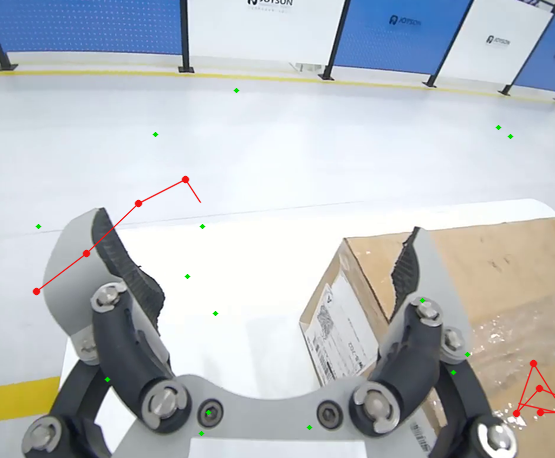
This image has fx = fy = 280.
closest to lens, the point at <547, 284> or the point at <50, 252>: the point at <547, 284>
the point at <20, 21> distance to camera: 179 cm
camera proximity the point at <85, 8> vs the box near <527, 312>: the box near <527, 312>
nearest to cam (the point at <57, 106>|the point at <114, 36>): the point at <57, 106>
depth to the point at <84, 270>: 7 cm
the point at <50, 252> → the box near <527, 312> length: 133 cm
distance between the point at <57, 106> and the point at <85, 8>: 88 cm
